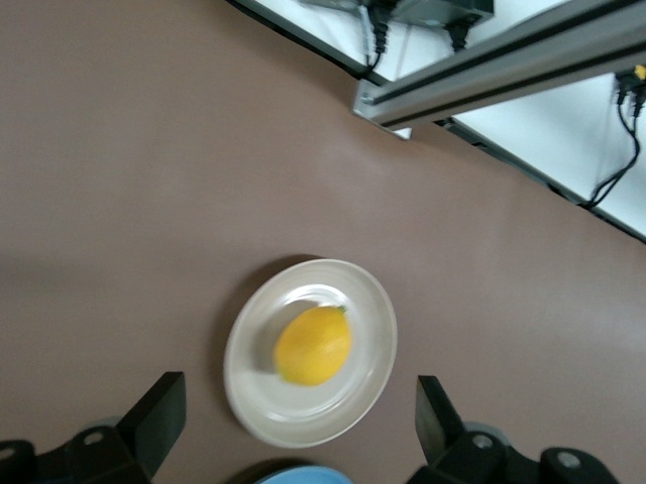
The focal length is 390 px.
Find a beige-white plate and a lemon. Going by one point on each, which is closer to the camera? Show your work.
Beige-white plate: at (286, 413), depth ≈ 40.3 cm
Lemon: at (313, 347), depth ≈ 35.0 cm
Compare the depths: 35.0 < 40.3
Closer to the camera: lemon
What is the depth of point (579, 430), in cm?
70.9
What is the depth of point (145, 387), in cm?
34.7
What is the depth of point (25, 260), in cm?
29.9
